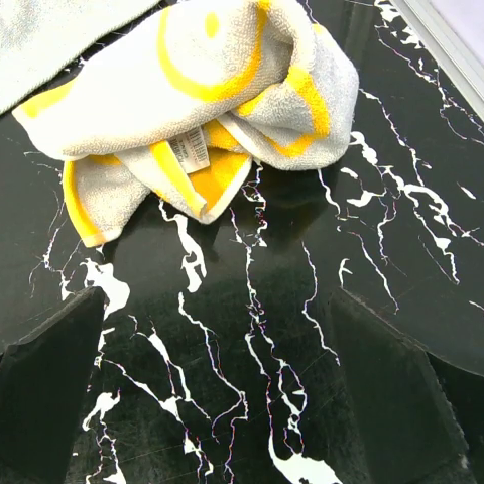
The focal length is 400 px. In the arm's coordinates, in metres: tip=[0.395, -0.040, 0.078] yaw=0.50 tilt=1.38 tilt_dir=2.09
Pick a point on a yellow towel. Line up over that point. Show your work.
Yellow towel: pixel (216, 86)
Where the gripper would land: (228, 345)
Error right in the picture ≈ 0.003 m
Error up in the picture ≈ 0.102 m
Picture right, in the arm's axes = (cos(yaw), sin(yaw)) = (cos(0.50), sin(0.50)) = (0.878, 0.479)
Picture up, in the arm's axes = (-sin(yaw), cos(yaw)) = (-0.479, 0.878)
Move = error right * picture right + error up * picture up = 0.003 * (0.878, 0.479) + 0.102 * (-0.479, 0.878) = (-0.046, 0.091) m
Target = tip + move = (0.395, -0.040) + (-0.046, 0.091) = (0.349, 0.051) m
Distance to move = sqrt((-0.046)^2 + 0.091^2) = 0.102 m
Lined up before moving (within 0.02 m)? 0.102 >= 0.02, so no
